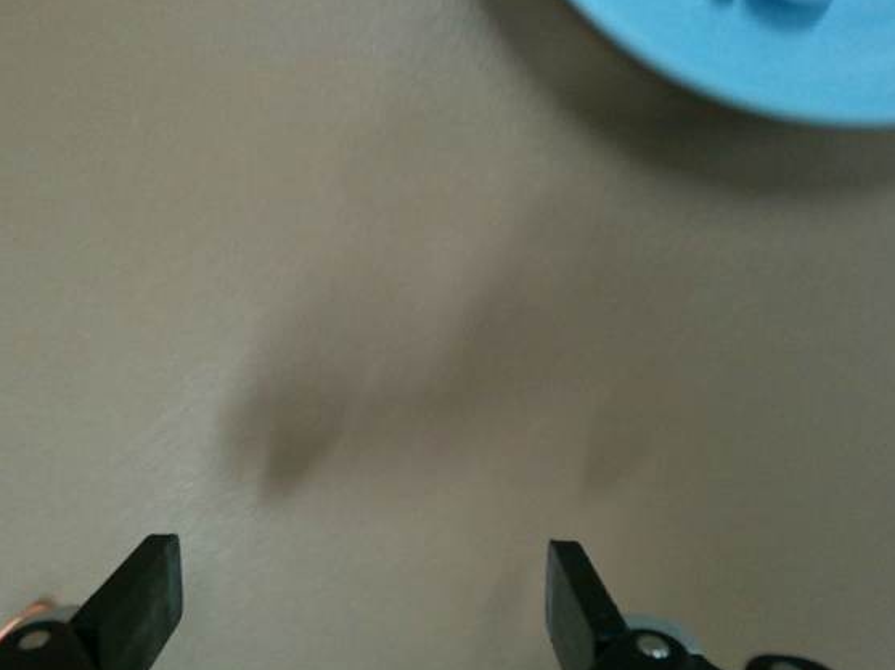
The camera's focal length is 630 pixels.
**How much space is there between your fingertips and the blue plate at pixel x=656, y=39? Reply in plain English.**
15.5 cm away.

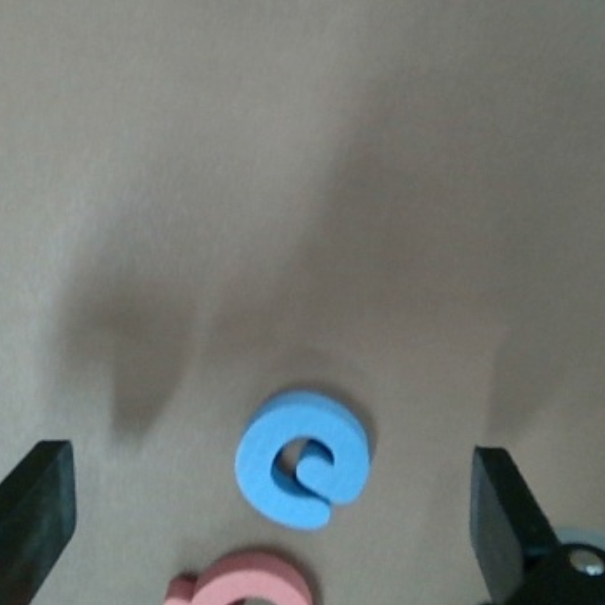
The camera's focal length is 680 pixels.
**How much space is there between your fingertips and the blue foam letter? Reply in plain English.**
0.9 cm away.

